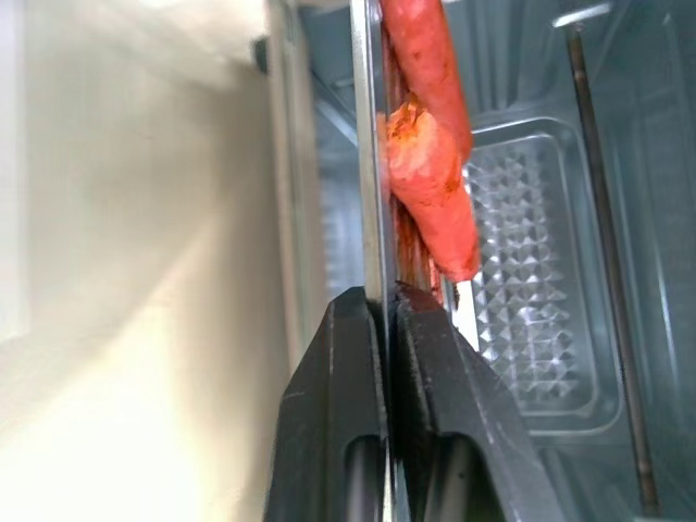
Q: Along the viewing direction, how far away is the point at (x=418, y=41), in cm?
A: 10.4 cm.
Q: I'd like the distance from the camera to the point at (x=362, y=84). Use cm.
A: 8.9 cm.
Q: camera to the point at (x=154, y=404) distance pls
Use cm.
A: 16.6 cm.
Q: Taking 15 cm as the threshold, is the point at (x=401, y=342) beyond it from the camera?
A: No.
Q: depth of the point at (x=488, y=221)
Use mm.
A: 276 mm.
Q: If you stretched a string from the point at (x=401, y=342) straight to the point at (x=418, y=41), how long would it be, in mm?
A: 75 mm.
